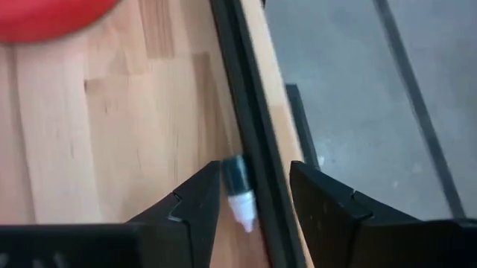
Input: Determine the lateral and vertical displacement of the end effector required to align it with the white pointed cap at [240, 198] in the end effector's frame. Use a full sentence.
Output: For a straight-on approach to the white pointed cap at [240, 198], shift the end effector 0.3 inches to the left and 1.4 inches down.
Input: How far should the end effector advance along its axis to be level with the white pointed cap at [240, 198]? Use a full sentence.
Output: The gripper's remaining advance to be level with the white pointed cap at [240, 198] is 1.2 inches.
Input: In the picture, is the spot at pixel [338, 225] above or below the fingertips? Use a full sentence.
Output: In the picture, the spot at pixel [338, 225] is below the fingertips.
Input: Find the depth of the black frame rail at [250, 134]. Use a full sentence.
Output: From the lens, the black frame rail at [250, 134] is about 6.4 inches away.
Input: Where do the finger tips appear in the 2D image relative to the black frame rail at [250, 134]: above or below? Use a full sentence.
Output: In the 2D image, the finger tips are below the black frame rail at [250, 134].
